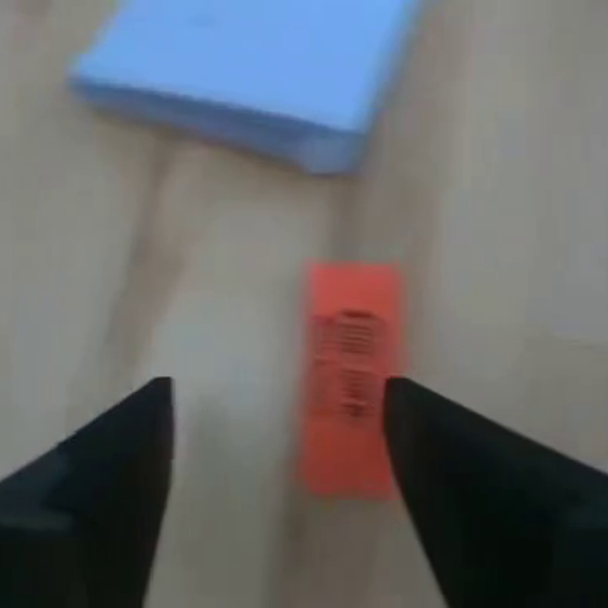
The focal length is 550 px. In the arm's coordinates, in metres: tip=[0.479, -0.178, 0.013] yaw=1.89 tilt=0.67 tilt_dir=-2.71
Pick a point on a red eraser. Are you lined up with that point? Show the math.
Red eraser: at (352, 375)
Spot straight below the gripper: (283, 412)
Offset right in the picture ≈ 0.015 m
Offset up in the picture ≈ 0.008 m
Picture right, in the arm's axes = (cos(yaw), sin(yaw)) = (cos(1.89), sin(1.89)) = (-0.314, 0.949)
Picture up, in the arm's axes = (-sin(yaw), cos(yaw)) = (-0.949, -0.314)
Move = offset right × picture right + offset up × picture up = 0.015 × (-0.314, 0.949) + 0.008 × (-0.949, -0.314) = (-0.012, 0.012) m
New position = tip + move = (0.479, -0.178) + (-0.012, 0.012) = (0.467, -0.166) m
Length of the move = √((-0.012)² + 0.012²) = 0.017 m
Lined up (within 0.02 m)? 0.017 < 0.02, so yes
